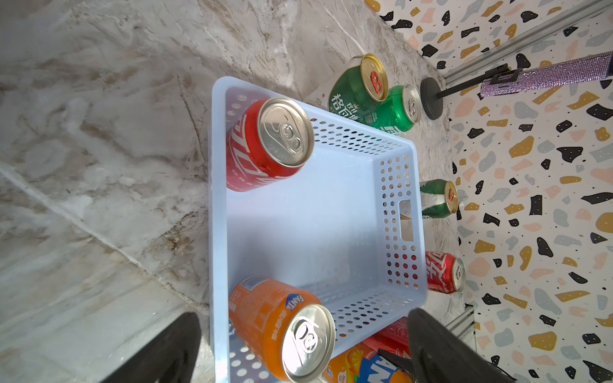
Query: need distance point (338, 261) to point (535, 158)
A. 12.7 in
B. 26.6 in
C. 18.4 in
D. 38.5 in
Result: B.
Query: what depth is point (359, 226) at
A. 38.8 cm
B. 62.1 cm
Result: A.
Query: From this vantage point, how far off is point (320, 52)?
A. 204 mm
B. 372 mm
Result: B.
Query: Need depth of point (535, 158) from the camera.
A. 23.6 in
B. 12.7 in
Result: A.
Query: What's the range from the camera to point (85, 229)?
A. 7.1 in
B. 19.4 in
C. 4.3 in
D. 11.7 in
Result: A.
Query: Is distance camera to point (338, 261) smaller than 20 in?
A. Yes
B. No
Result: A.
